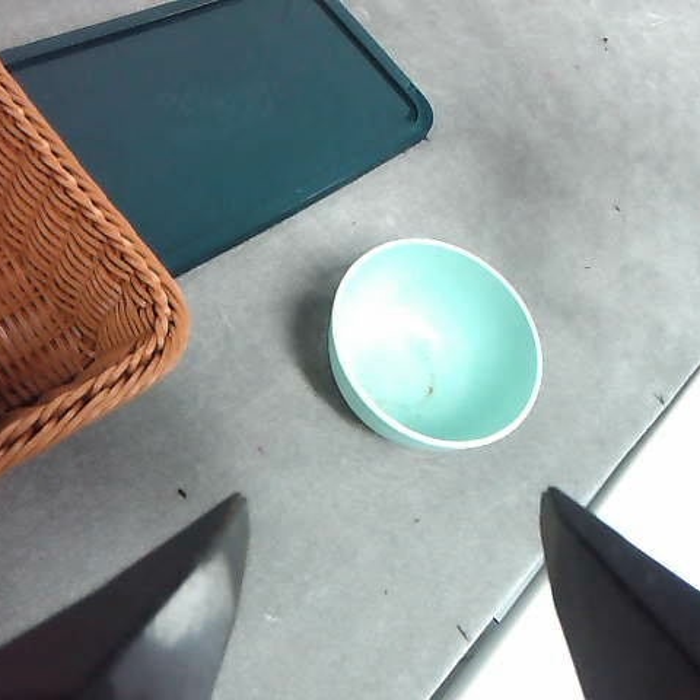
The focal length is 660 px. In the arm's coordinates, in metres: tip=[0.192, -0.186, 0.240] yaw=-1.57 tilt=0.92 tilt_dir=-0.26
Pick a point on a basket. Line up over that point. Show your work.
Basket: pixel (76, 309)
Going straight down, the gripper lands at: (249, 642)
Offset right in the picture ≈ -0.102 m
Offset up in the picture ≈ 0.142 m
Picture right, in the arm's axes = (cos(yaw), sin(yaw)) = (cos(-1.57), sin(-1.57)) = (0.001, -1.000)
Picture up, in the arm's axes = (-sin(yaw), cos(yaw)) = (1.000, 0.001)
Move = offset right · picture right + offset up · picture up = -0.102 · (0.001, -1.000) + 0.142 · (1.000, 0.001) = (0.142, 0.102) m
Target = tip + move = (0.192, -0.186) + (0.142, 0.102) = (0.334, -0.084) m
Distance to move = √(0.142² + 0.102²) = 0.175 m
Already lined up (within 0.02 m)? 0.175 ≥ 0.02, so no
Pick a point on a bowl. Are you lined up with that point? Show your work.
Bowl: pixel (433, 339)
Going straight down, the gripper lands at: (249, 642)
Offset right in the picture ≈ 0.094 m
Offset up in the picture ≈ 0.177 m
Picture right, in the arm's axes = (cos(yaw), sin(yaw)) = (cos(-1.57), sin(-1.57)) = (0.001, -1.000)
Picture up, in the arm's axes = (-sin(yaw), cos(yaw)) = (1.000, 0.001)
Move = offset right · picture right + offset up · picture up = 0.094 · (0.001, -1.000) + 0.177 · (1.000, 0.001) = (0.177, -0.094) m
Target = tip + move = (0.192, -0.186) + (0.177, -0.094) = (0.369, -0.280) m
Distance to move = √(0.177² + (-0.094)²) = 0.200 m
Lined up (within 0.02 m)? 0.200 ≥ 0.02, so no
